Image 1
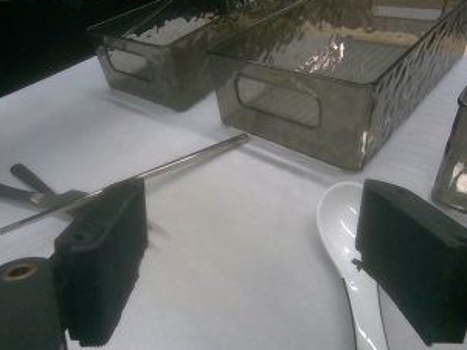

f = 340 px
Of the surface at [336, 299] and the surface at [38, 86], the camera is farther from the surface at [38, 86].
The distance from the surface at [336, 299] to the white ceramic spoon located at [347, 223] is 5 cm.
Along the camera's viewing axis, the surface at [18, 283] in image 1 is 6 cm out.
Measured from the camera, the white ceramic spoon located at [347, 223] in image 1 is 22 cm away.
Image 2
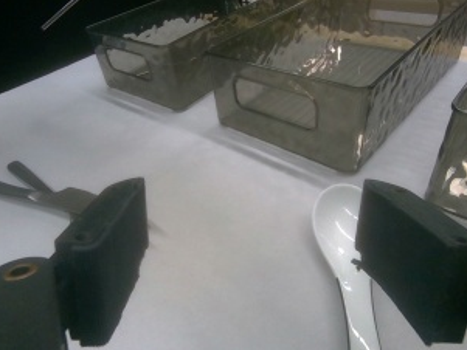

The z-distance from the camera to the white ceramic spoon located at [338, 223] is 22 cm.
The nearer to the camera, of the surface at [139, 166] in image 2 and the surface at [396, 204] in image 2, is the surface at [396, 204] in image 2.
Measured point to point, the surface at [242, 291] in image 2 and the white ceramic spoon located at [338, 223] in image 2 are 8 cm apart.
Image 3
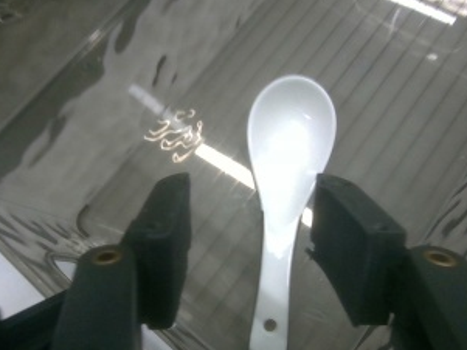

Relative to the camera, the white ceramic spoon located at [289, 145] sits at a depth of 17 cm.
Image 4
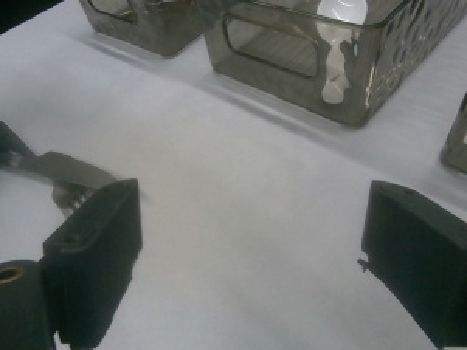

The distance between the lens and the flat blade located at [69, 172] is 25 cm.
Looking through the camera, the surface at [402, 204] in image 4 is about 9 cm away.
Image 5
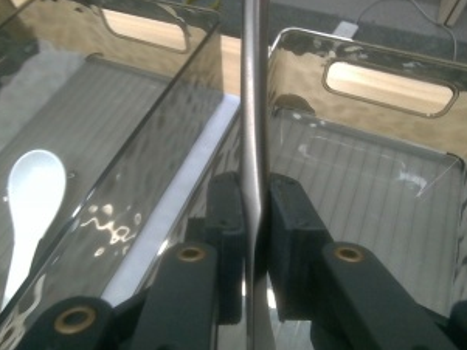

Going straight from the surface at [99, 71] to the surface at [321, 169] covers 23 cm.
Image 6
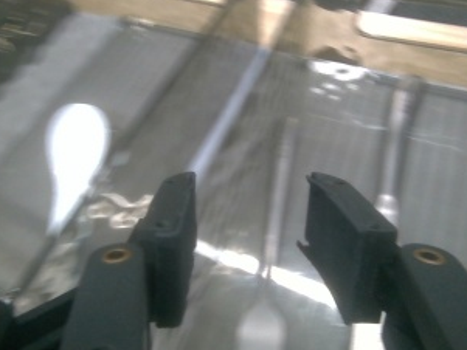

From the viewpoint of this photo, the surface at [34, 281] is 14 cm away.
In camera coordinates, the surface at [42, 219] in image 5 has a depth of 23 cm.
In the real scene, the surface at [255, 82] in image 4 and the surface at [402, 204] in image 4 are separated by 21 cm, point to point.
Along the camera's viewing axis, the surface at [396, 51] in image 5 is 21 cm out.
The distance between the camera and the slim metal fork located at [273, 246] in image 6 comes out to 21 cm.
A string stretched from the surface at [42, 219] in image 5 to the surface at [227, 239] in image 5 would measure 20 cm.
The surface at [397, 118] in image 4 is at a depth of 24 cm.
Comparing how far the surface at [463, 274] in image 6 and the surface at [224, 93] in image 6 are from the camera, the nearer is the surface at [463, 274] in image 6.
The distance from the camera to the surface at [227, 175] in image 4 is 23 cm.
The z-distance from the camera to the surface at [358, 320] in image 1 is 17 cm.
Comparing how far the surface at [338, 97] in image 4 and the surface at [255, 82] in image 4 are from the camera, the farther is the surface at [255, 82] in image 4.
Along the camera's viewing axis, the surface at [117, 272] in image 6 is 6 cm out.
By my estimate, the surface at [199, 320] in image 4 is 17 cm from the camera.
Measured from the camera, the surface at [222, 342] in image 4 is 17 cm away.
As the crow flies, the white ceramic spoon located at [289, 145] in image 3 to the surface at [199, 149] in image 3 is 5 cm.
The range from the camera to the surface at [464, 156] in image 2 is 20 cm.
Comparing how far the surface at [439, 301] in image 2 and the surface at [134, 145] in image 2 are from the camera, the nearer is the surface at [439, 301] in image 2.
